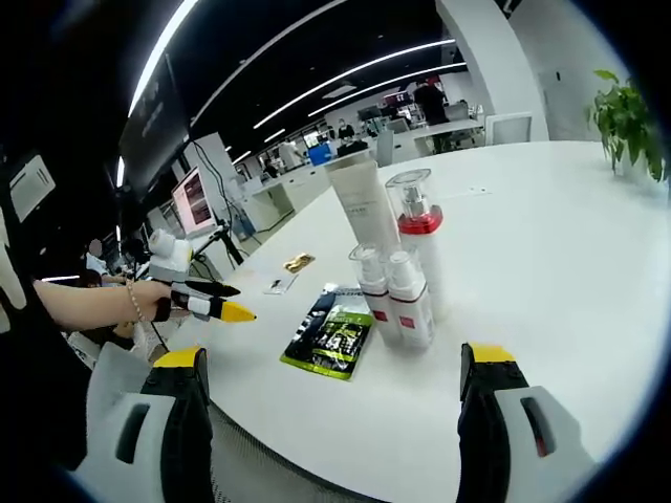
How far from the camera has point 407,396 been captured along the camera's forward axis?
17.2 centimetres

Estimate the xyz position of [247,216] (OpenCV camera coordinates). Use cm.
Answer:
(-152.1, -64.5, 376.3)

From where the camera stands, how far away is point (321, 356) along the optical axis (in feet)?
0.848

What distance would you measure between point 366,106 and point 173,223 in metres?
5.849

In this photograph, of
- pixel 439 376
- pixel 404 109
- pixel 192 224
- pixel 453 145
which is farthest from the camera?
pixel 404 109

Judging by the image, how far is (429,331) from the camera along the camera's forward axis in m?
0.198

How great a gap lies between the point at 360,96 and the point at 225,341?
637.7cm

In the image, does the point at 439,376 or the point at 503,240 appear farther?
the point at 503,240

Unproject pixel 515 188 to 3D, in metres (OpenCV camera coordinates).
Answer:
(0.446, -0.157, 0.388)

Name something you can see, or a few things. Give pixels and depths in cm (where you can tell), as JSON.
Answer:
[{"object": "round white worktop", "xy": [544, 241]}, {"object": "flat black-and-green pouch", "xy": [328, 337], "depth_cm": 28.2}]

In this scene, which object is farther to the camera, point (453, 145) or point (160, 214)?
point (160, 214)

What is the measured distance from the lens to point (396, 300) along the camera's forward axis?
0.602 feet

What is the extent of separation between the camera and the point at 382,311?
208mm

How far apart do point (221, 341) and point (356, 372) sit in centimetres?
29.2

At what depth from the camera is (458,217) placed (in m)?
0.398

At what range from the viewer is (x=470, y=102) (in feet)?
13.353

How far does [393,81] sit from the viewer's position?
4.494 metres

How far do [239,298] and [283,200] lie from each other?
12.229ft
